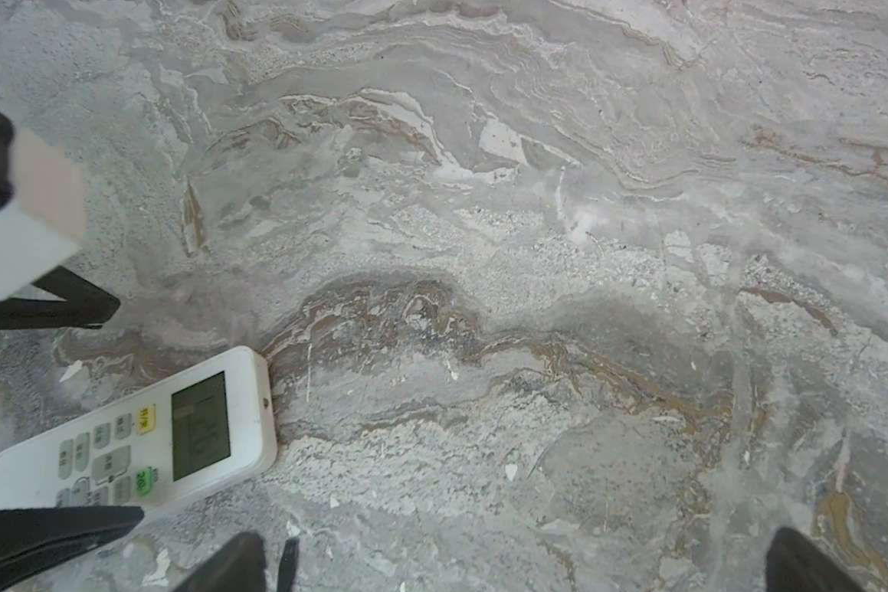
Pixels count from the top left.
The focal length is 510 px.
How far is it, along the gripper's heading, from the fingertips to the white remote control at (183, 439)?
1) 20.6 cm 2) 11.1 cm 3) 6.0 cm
2)
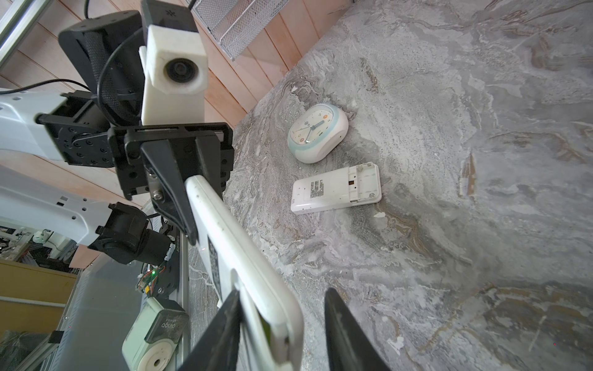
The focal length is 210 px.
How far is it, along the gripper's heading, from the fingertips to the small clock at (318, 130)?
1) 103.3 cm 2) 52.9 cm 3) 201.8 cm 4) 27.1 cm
4)
